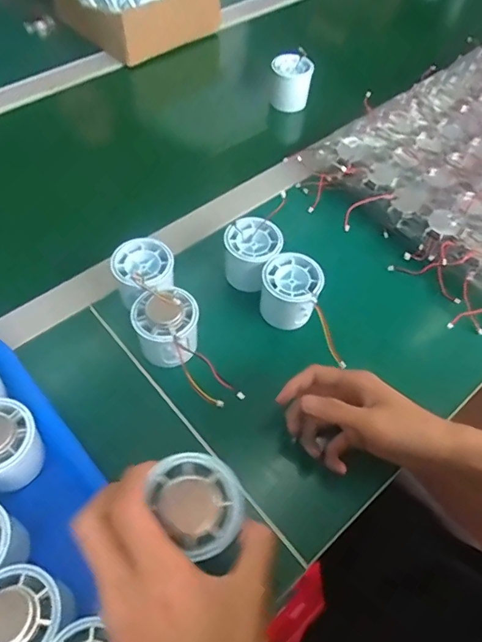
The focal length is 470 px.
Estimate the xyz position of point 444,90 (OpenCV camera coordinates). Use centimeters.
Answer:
(25.9, -29.4, 60.2)

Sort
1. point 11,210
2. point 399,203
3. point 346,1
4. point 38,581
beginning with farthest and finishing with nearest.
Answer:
1. point 346,1
2. point 11,210
3. point 399,203
4. point 38,581

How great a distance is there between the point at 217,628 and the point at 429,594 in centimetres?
32.1

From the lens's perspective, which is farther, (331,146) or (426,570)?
(331,146)

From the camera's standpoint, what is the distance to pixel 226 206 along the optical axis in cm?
58.4

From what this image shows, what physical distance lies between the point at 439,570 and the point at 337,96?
107.3 cm

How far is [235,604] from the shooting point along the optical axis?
22.9 centimetres

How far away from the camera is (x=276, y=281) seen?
0.433 m

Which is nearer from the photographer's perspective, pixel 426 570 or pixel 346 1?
pixel 426 570

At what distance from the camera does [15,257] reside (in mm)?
721

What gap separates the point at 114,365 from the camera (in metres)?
0.430

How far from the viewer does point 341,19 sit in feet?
3.389

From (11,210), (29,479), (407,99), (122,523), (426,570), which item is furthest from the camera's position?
(11,210)

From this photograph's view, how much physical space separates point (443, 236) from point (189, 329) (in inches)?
10.99

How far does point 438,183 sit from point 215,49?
0.486 metres

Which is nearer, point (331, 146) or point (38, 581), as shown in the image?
point (38, 581)

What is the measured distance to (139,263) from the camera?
0.437 metres

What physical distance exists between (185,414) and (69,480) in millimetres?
104

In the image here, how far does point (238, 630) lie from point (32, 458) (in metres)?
0.213

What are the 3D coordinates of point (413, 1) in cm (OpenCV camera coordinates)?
(36.0, -66.7, 98.8)

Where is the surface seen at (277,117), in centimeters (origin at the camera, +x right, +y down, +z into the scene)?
(5.1, -28.7, 66.8)

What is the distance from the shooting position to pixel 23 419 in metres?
0.342

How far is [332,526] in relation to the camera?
0.370m
